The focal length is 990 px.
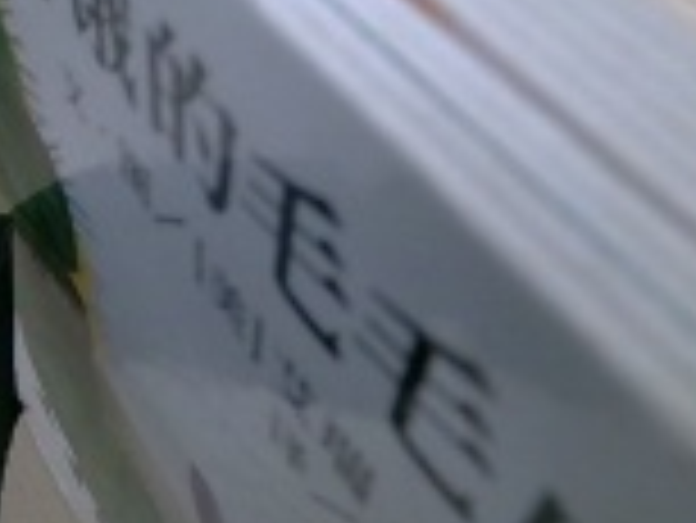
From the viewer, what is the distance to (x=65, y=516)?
15.3 cm

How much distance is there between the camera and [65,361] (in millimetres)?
107

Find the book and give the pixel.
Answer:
[438,216]

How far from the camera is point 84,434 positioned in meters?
0.115

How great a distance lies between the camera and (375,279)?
49 millimetres

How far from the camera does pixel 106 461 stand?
4.26 inches
